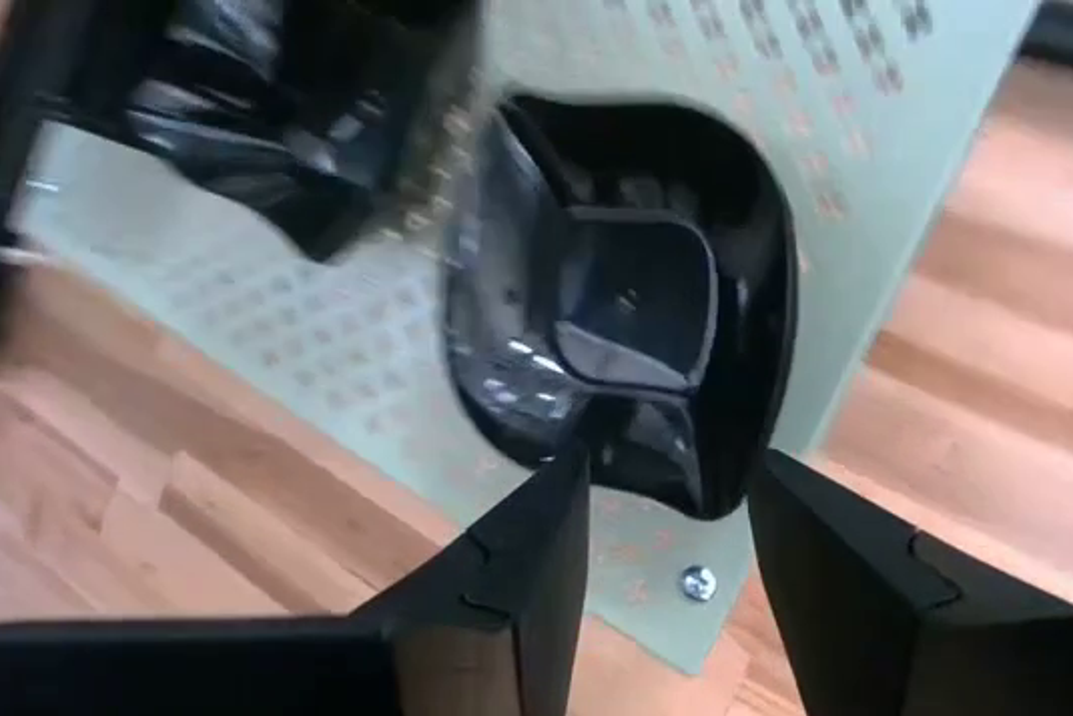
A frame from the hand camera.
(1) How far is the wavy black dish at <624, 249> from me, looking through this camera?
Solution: The depth is 6.0 inches.
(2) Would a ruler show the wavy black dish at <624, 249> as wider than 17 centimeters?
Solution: No
